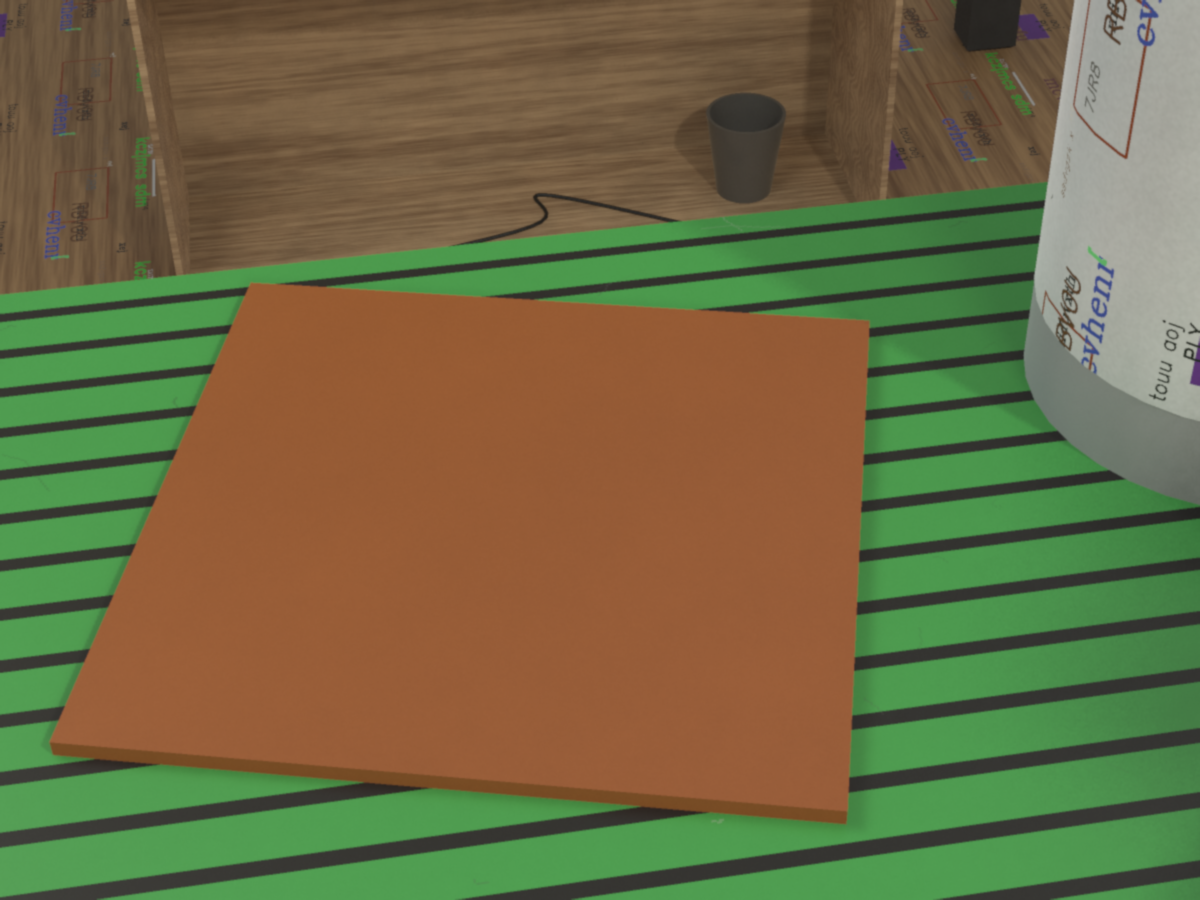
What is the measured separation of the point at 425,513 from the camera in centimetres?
30.0

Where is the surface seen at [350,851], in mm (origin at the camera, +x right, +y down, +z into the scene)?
(-31, 50, 256)

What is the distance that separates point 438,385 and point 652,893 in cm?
10.2

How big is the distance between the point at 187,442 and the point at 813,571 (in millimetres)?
97

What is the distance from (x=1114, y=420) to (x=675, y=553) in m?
0.068

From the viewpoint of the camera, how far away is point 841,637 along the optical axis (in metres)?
0.279

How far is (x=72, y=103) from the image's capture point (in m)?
2.059

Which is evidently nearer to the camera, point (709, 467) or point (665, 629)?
point (665, 629)

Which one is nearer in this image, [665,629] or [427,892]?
[427,892]

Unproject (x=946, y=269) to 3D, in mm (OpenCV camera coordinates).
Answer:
(58, -30, 349)

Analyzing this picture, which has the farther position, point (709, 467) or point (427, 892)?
point (709, 467)

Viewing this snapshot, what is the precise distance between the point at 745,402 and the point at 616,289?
0.039 meters

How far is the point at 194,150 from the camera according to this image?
1.884 metres

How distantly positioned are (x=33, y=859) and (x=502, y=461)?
9.1 cm

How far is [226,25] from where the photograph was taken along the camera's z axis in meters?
1.810

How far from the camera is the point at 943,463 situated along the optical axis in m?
0.310

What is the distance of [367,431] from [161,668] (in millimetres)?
55

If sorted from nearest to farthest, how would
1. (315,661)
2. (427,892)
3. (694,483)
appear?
1. (427,892)
2. (315,661)
3. (694,483)

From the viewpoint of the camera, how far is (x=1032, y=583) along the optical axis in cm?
29.0

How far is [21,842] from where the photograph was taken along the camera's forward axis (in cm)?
25.7

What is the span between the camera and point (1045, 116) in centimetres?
201.0

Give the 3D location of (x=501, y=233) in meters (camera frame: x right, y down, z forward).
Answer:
(-0.088, -0.194, 1.853)

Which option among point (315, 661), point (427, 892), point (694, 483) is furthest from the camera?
point (694, 483)
